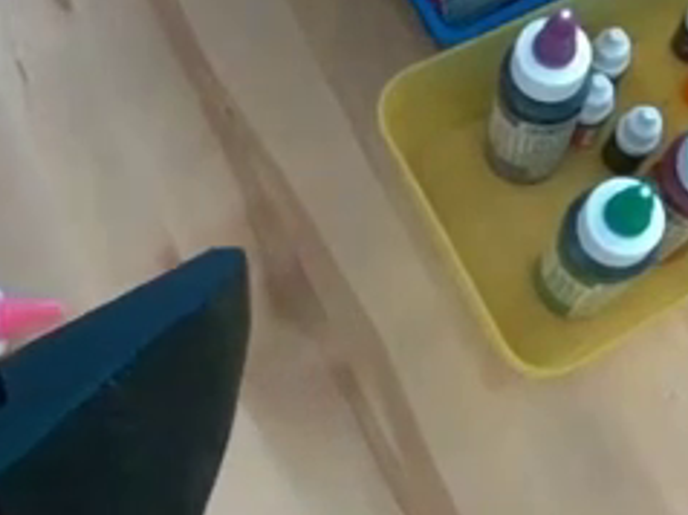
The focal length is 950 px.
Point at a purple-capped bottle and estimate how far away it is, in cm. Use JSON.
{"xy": [550, 53], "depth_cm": 32.4}
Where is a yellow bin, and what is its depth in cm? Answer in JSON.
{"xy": [492, 218], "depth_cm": 41.0}
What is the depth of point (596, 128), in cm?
40.7
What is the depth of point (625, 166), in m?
0.41
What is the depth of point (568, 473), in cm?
37.5
